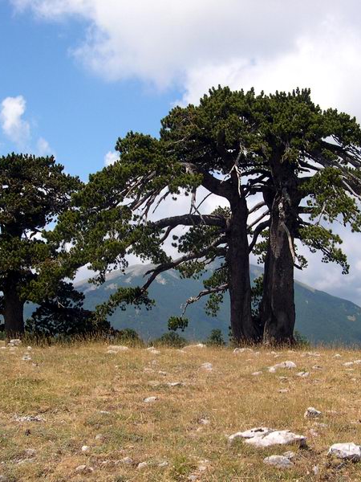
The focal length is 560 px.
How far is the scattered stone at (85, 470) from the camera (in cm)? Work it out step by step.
Edge pixels: (74, 469), (94, 469)
Real span ≈ 25.6 cm
Apparent span = 94 - 74 = 20 px
Distance = focal length × real span / apparent span = 560 × 25.6 / 20 = 716.8 cm
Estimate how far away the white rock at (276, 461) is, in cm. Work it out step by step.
Edge pixels: (263, 460), (293, 463)
Real span ≈ 38.7 cm
Apparent span = √((293 - 263)² + (463 - 460)²) = 30 px
Distance = focal length × real span / apparent span = 560 × 38.7 / 30 = 722.4 cm
